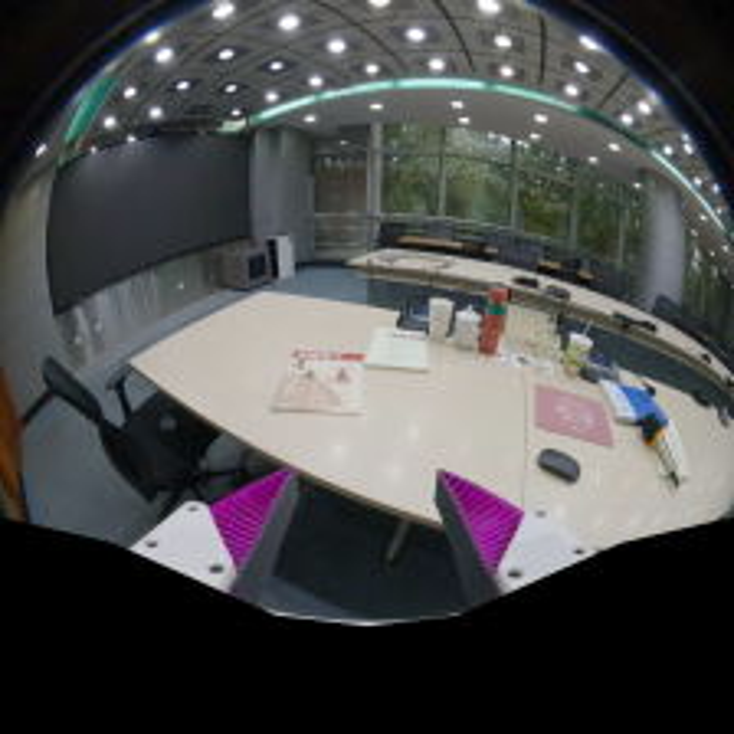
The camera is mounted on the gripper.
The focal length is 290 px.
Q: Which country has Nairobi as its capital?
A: Nairobi is the capital of Kenya.
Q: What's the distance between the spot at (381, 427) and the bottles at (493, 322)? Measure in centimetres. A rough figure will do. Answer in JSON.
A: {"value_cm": 52}
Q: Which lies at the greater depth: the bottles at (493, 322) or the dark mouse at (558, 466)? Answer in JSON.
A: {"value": "bottles"}
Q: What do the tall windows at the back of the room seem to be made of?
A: They seem to be glass panes set in frames.
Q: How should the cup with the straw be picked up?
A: Grip it gently around the sides and keep it upright so that nothing spills.
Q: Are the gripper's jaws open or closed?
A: The gripper is open, with a wide gap between its two jaws.
